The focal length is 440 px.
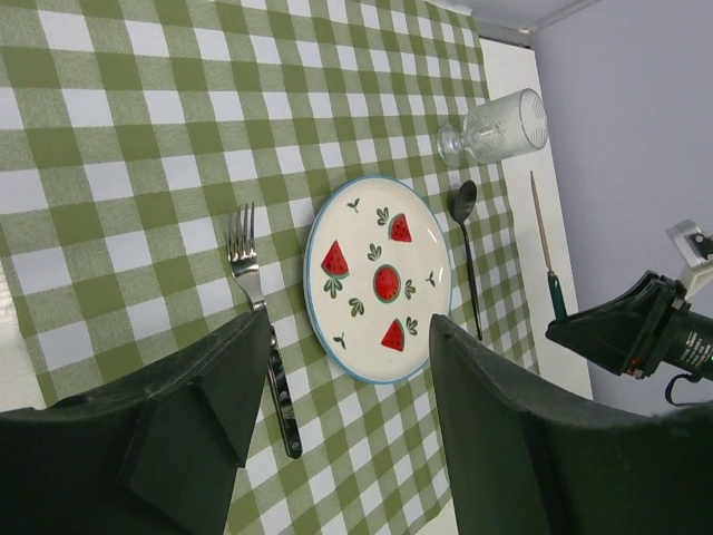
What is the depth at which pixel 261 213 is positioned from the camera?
1.193 ft

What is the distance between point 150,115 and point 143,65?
35 millimetres

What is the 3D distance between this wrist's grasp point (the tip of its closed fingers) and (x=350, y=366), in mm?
262

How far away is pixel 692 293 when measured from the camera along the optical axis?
398 mm

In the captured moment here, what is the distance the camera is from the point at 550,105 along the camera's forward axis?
2.575 feet

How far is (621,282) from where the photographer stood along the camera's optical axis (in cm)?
78.1

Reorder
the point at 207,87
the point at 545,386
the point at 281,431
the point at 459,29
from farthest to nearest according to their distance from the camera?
1. the point at 459,29
2. the point at 281,431
3. the point at 207,87
4. the point at 545,386

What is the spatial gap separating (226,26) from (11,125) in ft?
0.58

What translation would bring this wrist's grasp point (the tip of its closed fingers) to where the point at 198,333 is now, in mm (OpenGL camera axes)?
(-115, -30, -172)

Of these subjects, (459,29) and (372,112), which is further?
(459,29)

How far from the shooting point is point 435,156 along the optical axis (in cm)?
53.4

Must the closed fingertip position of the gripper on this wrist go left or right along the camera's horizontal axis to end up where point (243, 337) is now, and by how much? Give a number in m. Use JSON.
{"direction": "left", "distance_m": 0.027}

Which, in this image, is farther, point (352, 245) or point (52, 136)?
point (352, 245)

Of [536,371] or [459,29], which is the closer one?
[459,29]

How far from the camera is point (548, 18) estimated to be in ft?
2.38

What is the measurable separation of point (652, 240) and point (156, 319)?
76.7cm

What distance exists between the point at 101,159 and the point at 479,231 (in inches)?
17.79

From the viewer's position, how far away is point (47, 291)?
26.0 centimetres

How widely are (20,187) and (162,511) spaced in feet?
0.86

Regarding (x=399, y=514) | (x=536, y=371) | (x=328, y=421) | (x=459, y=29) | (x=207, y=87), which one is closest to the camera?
(x=207, y=87)

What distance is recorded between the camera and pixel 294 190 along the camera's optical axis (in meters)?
0.39

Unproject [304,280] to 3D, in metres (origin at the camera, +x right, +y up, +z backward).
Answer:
(-0.048, -0.007, -0.370)

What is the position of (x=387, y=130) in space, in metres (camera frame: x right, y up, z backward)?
(0.028, 0.153, -0.476)

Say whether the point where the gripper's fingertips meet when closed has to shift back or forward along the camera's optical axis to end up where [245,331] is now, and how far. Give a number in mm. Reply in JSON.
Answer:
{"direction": "back", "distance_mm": 30}

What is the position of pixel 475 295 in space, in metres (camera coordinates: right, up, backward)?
(0.148, -0.032, -0.569)

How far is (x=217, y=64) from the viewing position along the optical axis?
344mm

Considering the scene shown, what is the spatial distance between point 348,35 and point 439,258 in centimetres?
25.6
